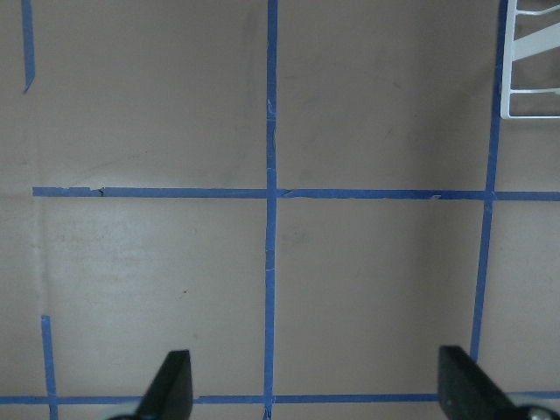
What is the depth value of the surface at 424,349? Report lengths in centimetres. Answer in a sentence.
Relative to the camera, the surface at 424,349 sits at a depth of 46.7 centimeters.
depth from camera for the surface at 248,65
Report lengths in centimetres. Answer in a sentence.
From where the picture was taken, the surface at 248,65 is about 41.3 centimeters away.
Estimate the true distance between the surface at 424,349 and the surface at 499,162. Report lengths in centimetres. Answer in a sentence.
Between the surface at 424,349 and the surface at 499,162, the distance is 22.5 centimeters.
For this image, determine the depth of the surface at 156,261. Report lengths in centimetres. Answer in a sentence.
Looking through the camera, the surface at 156,261 is about 44.0 centimeters away.
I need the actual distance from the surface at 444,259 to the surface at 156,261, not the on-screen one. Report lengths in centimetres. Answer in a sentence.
Taking depth into account, the surface at 444,259 and the surface at 156,261 are 31.7 centimeters apart.
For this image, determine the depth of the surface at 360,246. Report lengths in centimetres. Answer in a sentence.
Relative to the camera, the surface at 360,246 sits at a depth of 44.6 centimeters.
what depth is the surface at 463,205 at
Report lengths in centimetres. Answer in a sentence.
Seen from the camera, the surface at 463,205 lies at a depth of 44.4 centimeters.
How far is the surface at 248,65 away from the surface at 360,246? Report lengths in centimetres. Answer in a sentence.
The surface at 360,246 lies at a distance from the surface at 248,65 of about 22.4 centimeters.
